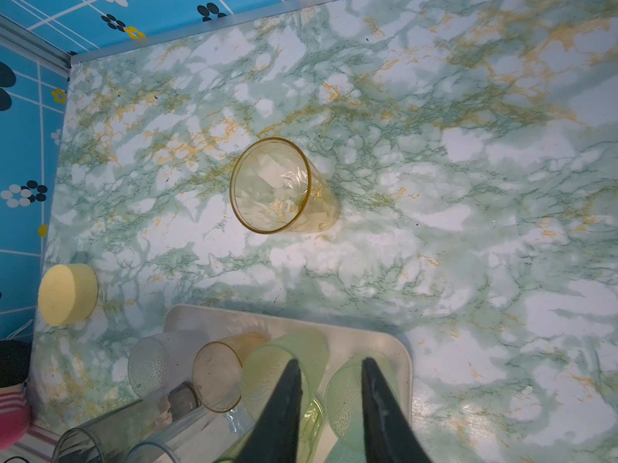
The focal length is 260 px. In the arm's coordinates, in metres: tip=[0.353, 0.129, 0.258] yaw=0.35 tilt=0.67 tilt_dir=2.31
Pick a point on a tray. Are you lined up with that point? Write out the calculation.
Tray: at (212, 323)
Spot straight below the gripper: (382, 296)
Offset right in the image ≈ -0.260 m
Offset up in the image ≈ -0.047 m
Image right, in the arm's axes = (cos(yaw), sin(yaw)) = (cos(0.35), sin(0.35)) = (0.939, 0.343)
Image up, in the arm's axes = (-sin(yaw), cos(yaw)) = (-0.343, 0.939)
Move = offset right × image right + offset up × image up = -0.260 × (0.939, 0.343) + (-0.047) × (-0.343, 0.939) = (-0.228, -0.133) m
Goal = tip + move = (0.353, 0.129) + (-0.228, -0.133) = (0.125, -0.004) m
Length of the move = √((-0.228)² + (-0.133)²) = 0.264 m
Lined up (within 0.02 m)? 0.264 ≥ 0.02, so no
